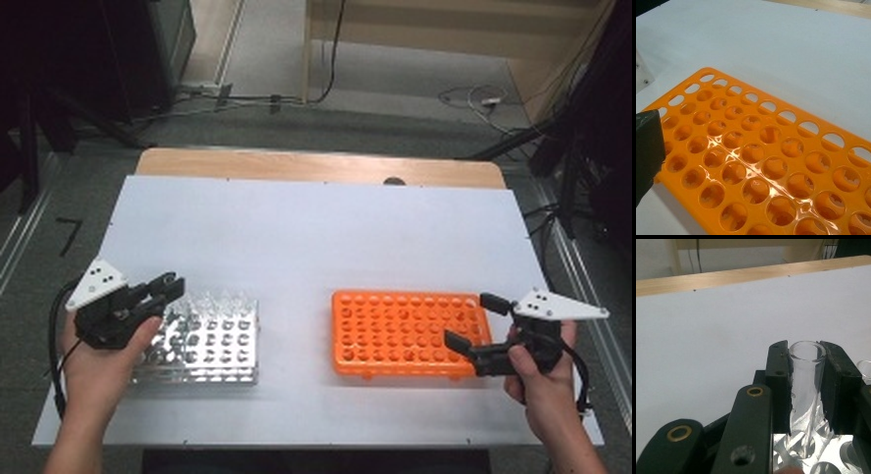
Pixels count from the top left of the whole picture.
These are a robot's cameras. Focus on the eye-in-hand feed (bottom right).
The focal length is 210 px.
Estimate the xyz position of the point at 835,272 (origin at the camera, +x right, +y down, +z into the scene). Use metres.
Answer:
(0.196, -0.202, 0.489)

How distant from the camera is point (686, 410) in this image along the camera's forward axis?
0.220m

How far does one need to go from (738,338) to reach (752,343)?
2.1 cm

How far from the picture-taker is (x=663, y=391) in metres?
0.236

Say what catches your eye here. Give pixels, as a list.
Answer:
- clear glass test tube (805, 381)

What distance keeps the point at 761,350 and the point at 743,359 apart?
0.094 feet

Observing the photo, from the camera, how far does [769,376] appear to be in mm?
79

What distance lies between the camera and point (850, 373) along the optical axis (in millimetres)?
75

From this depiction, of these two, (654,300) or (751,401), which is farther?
(654,300)

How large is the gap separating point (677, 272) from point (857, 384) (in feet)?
5.599

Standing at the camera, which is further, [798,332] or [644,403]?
[798,332]

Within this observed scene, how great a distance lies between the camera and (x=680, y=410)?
22.0 centimetres

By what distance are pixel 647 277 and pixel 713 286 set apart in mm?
1657

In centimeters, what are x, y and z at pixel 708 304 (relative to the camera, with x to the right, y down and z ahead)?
(-7.1, -8.6, 36.0)

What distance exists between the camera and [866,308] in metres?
0.381

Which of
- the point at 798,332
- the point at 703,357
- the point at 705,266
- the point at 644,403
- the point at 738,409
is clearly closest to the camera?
the point at 738,409

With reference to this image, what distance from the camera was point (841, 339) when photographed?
0.313 meters

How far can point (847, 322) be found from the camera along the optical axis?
13.58 inches
